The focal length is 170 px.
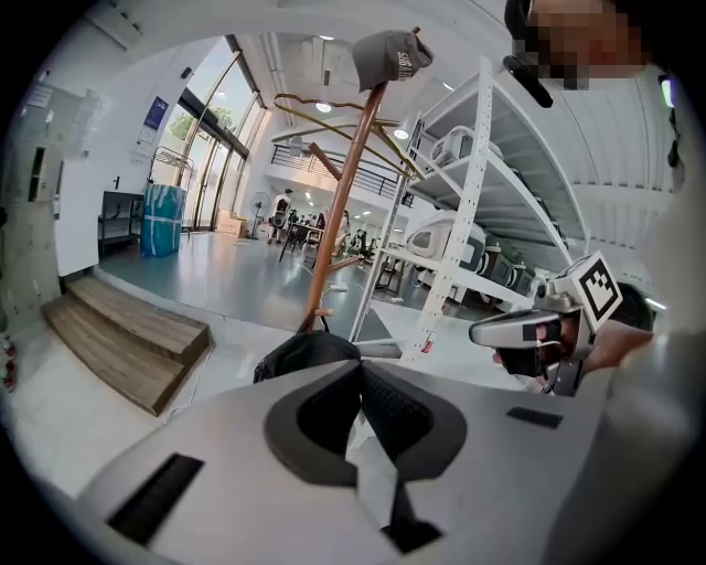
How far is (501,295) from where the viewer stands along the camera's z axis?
1.743 feet

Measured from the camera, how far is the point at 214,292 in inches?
49.86

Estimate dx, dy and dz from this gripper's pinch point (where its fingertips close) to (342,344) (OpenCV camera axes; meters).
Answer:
(-0.038, 0.109, 0.289)

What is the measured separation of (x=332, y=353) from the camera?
1.262 feet

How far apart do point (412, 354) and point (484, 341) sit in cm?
39.8

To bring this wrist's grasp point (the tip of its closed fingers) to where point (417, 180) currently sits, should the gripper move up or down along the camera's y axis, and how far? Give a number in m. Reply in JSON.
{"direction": "up", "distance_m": 0.624}

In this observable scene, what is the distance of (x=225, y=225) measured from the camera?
157.93 inches

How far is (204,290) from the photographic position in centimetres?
123.8

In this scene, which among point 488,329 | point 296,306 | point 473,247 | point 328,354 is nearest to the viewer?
point 488,329

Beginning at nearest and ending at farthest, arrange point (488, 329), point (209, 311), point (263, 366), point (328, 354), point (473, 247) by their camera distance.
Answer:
1. point (488, 329)
2. point (263, 366)
3. point (328, 354)
4. point (473, 247)
5. point (209, 311)

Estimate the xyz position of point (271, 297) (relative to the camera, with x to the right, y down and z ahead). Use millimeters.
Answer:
(-833, 174, 1565)

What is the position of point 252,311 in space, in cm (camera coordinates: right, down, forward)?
(-84.4, 26.1, 122.7)

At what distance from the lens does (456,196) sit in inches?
32.90

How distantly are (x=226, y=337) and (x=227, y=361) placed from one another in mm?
187

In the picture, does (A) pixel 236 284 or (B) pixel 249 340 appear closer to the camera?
(B) pixel 249 340

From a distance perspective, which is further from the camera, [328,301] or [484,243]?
[328,301]

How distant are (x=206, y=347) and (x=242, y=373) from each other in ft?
1.283

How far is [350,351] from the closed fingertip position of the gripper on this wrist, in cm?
31.5

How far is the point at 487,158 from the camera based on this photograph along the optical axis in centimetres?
38.1

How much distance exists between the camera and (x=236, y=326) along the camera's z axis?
105.2 cm

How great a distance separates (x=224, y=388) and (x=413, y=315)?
130.7 cm

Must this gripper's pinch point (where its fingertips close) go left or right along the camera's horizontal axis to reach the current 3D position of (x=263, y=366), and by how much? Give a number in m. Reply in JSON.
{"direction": "left", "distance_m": 0.199}

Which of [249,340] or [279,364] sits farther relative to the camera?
[249,340]

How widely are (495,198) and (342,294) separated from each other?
6.373 feet

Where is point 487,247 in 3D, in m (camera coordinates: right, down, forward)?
(0.690, -0.169, 0.720)

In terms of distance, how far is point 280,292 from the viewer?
5.642 feet

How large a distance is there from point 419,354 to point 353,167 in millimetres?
606
